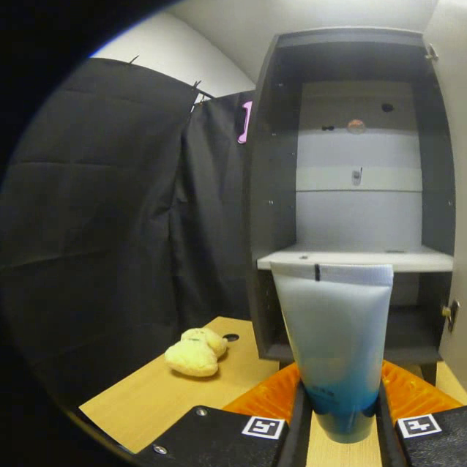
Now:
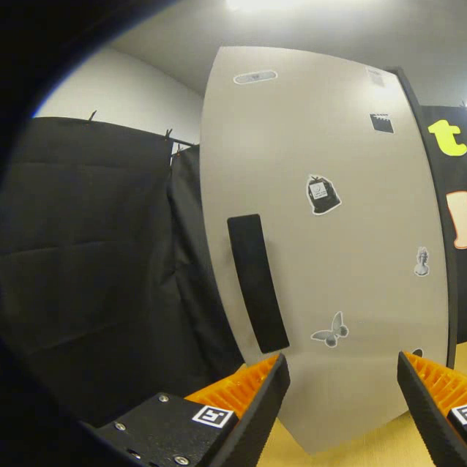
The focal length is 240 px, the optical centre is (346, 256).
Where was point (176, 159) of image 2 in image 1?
[197, 107]
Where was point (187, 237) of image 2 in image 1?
[191, 176]
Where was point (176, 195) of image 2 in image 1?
[191, 135]
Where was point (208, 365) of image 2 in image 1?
[179, 315]
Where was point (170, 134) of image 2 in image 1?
[198, 85]
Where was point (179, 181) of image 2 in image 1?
[196, 125]
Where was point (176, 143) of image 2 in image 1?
[200, 93]
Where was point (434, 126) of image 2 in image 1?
hidden
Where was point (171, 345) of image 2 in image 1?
[146, 285]
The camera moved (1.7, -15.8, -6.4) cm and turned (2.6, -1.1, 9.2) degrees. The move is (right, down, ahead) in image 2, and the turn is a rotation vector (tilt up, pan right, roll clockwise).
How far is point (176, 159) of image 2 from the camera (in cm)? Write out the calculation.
Match in image 1: (197, 107)
Lens distortion: too large to triangulate
Depth by eye ≈ 99.8 cm
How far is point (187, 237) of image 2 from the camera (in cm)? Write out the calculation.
Match in image 1: (191, 176)
Lens distortion: too large to triangulate
Depth by eye ≈ 95.6 cm
